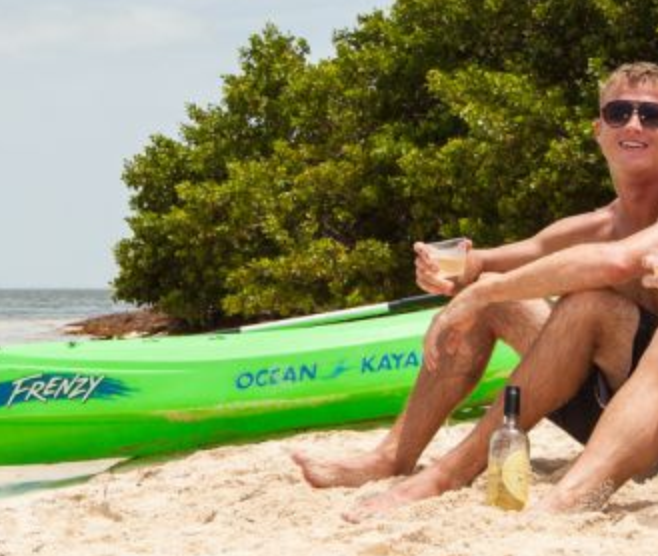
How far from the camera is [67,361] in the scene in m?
6.40

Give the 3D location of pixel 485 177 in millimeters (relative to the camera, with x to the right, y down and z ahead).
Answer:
(1640, -1061, 14876)

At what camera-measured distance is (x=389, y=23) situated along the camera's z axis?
61.5 ft

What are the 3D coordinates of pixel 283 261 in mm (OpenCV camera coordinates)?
(-556, -213, 17498)

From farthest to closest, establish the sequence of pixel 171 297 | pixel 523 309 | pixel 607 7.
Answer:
pixel 171 297 > pixel 607 7 > pixel 523 309

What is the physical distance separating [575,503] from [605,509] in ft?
0.38

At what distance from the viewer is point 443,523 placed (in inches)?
147

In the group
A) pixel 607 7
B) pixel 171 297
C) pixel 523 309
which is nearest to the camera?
pixel 523 309

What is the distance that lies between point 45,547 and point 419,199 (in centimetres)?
1281

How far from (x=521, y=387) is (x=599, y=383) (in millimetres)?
260

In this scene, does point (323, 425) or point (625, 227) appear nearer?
point (625, 227)

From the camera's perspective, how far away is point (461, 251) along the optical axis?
14.4ft

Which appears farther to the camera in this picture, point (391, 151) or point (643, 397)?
point (391, 151)

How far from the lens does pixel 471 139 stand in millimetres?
15178

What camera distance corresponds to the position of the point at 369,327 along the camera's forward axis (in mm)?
6622

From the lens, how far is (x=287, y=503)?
4461 millimetres

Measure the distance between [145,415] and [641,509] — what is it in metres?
3.06

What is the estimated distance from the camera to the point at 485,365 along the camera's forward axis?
435cm

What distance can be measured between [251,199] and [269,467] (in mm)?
13829

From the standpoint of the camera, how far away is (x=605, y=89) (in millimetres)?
4036

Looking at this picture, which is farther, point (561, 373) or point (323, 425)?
point (323, 425)

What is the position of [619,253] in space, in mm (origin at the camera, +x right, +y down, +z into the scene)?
(772, -66, 3751)

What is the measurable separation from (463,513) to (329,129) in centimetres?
1608
